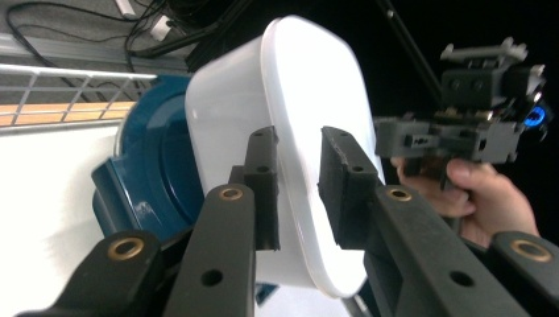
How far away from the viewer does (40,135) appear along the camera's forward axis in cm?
17.9

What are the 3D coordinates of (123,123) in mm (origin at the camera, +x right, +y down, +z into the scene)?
(-82, -19, 149)

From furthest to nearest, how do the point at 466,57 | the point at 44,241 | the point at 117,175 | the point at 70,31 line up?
the point at 70,31
the point at 466,57
the point at 44,241
the point at 117,175

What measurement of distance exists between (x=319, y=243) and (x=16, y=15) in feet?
4.91

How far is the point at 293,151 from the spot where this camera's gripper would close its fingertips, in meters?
0.004

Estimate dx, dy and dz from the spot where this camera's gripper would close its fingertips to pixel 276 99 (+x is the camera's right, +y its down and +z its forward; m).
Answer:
(-0.006, -0.018, 0.003)

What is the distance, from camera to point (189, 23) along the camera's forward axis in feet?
5.72

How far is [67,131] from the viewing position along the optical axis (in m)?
0.19

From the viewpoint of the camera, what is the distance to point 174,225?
14.5 cm

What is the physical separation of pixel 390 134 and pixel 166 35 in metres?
1.70

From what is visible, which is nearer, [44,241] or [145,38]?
[44,241]

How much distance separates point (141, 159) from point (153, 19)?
67.57 inches

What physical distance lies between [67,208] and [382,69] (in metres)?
1.17

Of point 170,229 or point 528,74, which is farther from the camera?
point 528,74

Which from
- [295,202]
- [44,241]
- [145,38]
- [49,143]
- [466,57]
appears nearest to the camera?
[295,202]

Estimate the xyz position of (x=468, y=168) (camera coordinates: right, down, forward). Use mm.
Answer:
(139, 7, 209)

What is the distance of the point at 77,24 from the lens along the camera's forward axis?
124.3 centimetres

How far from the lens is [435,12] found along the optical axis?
38.49 inches

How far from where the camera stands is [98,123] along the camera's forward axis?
21.2 centimetres

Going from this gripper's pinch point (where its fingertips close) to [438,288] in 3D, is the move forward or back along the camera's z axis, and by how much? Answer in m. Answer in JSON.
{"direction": "back", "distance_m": 0.066}

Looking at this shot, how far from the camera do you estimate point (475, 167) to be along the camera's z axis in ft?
0.69

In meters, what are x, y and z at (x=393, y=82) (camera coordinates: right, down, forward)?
(0.449, -0.301, 1.126)

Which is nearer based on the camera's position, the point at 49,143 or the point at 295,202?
the point at 295,202

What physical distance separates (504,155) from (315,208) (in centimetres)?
17.6

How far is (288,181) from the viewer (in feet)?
0.37

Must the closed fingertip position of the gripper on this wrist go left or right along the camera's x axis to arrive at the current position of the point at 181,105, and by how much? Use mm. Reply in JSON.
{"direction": "left", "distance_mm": 69}

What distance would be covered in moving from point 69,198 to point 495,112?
322 millimetres
